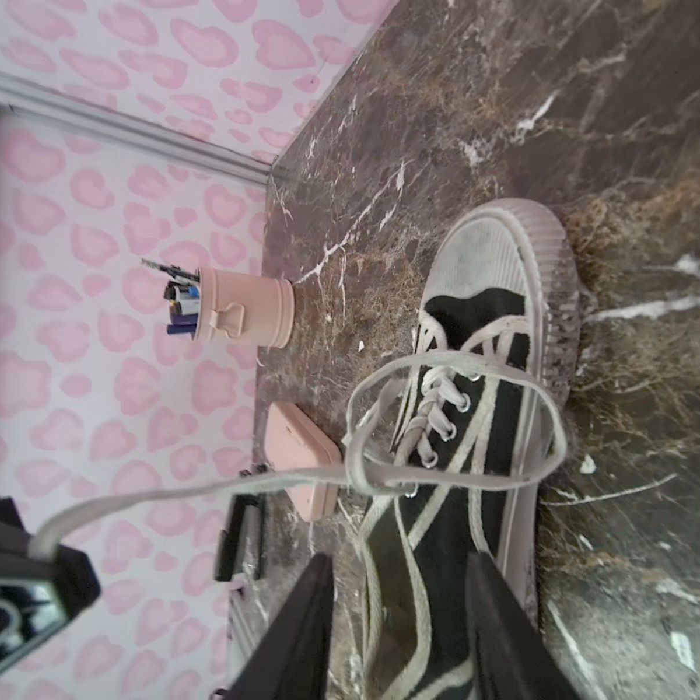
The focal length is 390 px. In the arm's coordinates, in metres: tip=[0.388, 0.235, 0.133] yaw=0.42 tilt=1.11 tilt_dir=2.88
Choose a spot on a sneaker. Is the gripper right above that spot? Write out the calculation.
Sneaker: pixel (477, 389)
Going straight down, the gripper lands at: (647, 504)
Error right in the picture ≈ -0.048 m
Error up in the picture ≈ 0.045 m
Picture right, in the arm's axes = (cos(yaw), sin(yaw)) = (cos(0.42), sin(0.42)) = (0.913, 0.408)
Picture up, in the arm's axes = (-sin(yaw), cos(yaw)) = (-0.408, 0.913)
Move = error right * picture right + error up * picture up = -0.048 * (0.913, 0.408) + 0.045 * (-0.408, 0.913) = (-0.062, 0.022) m
New position = tip + move = (0.388, 0.235) + (-0.062, 0.022) = (0.326, 0.257) m
Length of the move = sqrt((-0.062)^2 + 0.022^2) = 0.066 m
Lined up (within 0.02 m)? 0.066 >= 0.02, so no
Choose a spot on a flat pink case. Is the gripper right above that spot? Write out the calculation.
Flat pink case: pixel (302, 456)
Going straight down, the gripper lands at: (647, 504)
Error right in the picture ≈ -0.308 m
Error up in the picture ≈ -0.008 m, after correcting for the viewing angle (in raw pixels, the point is above the landing spot)
Picture right, in the arm's axes = (cos(yaw), sin(yaw)) = (cos(0.42), sin(0.42)) = (0.913, 0.408)
Picture up, in the arm's axes = (-sin(yaw), cos(yaw)) = (-0.408, 0.913)
Move = error right * picture right + error up * picture up = -0.308 * (0.913, 0.408) + (-0.008) * (-0.408, 0.913) = (-0.278, -0.133) m
New position = tip + move = (0.388, 0.235) + (-0.278, -0.133) = (0.110, 0.102) m
Length of the move = sqrt((-0.278)^2 + (-0.133)^2) = 0.308 m
Lined up (within 0.02 m)? 0.308 >= 0.02, so no
